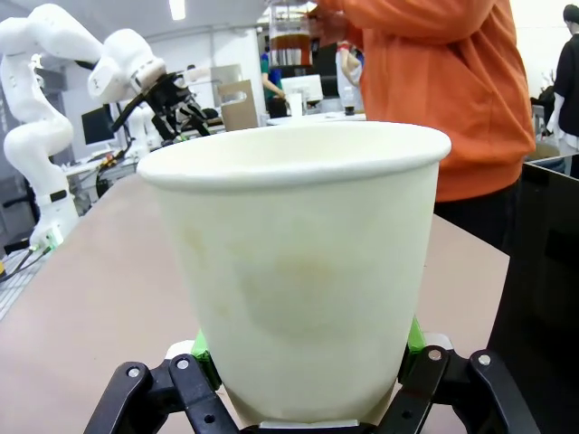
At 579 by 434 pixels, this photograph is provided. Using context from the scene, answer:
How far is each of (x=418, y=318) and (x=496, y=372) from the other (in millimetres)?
175

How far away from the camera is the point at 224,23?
18.224ft

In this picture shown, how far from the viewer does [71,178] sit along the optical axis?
204.2 cm

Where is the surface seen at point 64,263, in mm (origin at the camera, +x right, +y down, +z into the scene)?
(-354, 63, 430)

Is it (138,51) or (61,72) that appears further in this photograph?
(61,72)

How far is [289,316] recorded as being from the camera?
6.9 centimetres

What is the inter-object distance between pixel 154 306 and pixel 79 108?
6.942 metres

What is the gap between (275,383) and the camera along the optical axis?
8.2 cm

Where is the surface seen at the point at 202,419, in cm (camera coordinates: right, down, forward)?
(-2.3, 5.1, 7.3)

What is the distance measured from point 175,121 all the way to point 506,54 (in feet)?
2.059

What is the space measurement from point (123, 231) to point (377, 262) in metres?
0.555

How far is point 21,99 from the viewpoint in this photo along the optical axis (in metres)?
0.650

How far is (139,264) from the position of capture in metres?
0.399

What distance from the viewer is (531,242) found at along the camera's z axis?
12.8 cm

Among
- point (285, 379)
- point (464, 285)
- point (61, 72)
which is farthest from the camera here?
point (61, 72)

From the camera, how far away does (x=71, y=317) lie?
11.63 inches

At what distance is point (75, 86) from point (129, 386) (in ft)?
23.622

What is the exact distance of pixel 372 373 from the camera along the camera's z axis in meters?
0.085

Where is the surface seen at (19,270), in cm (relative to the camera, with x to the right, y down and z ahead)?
(-74.3, 12.9, 67.9)

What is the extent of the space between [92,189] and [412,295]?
8.937ft

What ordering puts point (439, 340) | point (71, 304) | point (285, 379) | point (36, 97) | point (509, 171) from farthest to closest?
point (36, 97)
point (509, 171)
point (71, 304)
point (439, 340)
point (285, 379)

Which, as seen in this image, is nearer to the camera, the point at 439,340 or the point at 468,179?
the point at 439,340

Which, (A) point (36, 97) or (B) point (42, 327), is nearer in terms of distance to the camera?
(B) point (42, 327)
